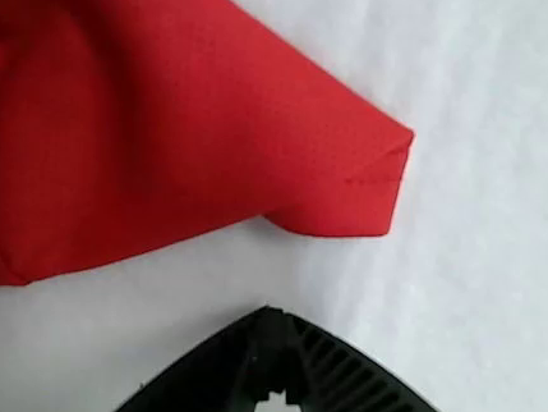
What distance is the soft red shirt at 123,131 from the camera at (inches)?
approximately 4.6 in
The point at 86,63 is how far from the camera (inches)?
approximately 4.6 in
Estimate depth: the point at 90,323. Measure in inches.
approximately 5.5 in
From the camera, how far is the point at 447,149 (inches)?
approximately 4.7 in
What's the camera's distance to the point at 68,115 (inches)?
approximately 4.7 in
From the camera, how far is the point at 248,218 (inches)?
approximately 4.8 in
